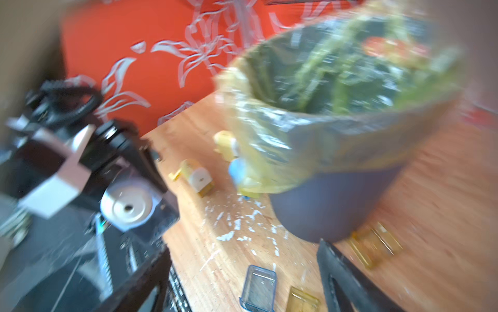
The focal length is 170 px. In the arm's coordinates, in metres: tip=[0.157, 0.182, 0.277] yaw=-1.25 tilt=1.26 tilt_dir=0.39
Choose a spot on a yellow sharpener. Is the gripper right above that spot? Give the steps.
Yellow sharpener: pixel (194, 172)
Where the gripper would land: (278, 311)
Error right in the picture ≈ -0.154 m
Error up in the picture ≈ 0.219 m
Picture right, in the arm's axes = (cos(yaw), sin(yaw)) = (cos(-1.25), sin(-1.25)) = (0.315, -0.949)
Picture up, in the arm's axes = (-sin(yaw), cos(yaw)) = (0.949, 0.315)
Move = error right · picture right + error up · picture up = -0.154 · (0.315, -0.949) + 0.219 · (0.949, 0.315) = (0.159, 0.215) m
Goal = tip + move = (0.157, 0.182) + (0.159, 0.215) = (0.316, 0.397) m
Length of the move = √(0.159² + 0.215²) = 0.267 m
Lined up (within 0.02 m)? 0.267 ≥ 0.02, so no
